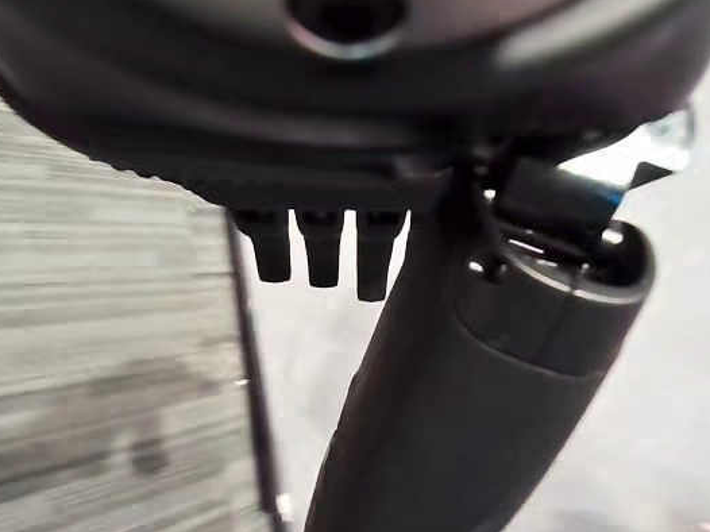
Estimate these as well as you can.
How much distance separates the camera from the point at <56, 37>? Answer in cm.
approximately 4.2 centimeters
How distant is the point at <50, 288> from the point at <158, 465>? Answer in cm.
approximately 30.7 centimeters
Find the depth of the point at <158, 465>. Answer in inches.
approximately 24.2 inches
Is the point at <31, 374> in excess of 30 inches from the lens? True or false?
false
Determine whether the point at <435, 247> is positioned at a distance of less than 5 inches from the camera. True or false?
true
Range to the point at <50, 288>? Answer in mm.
approximately 601 millimeters
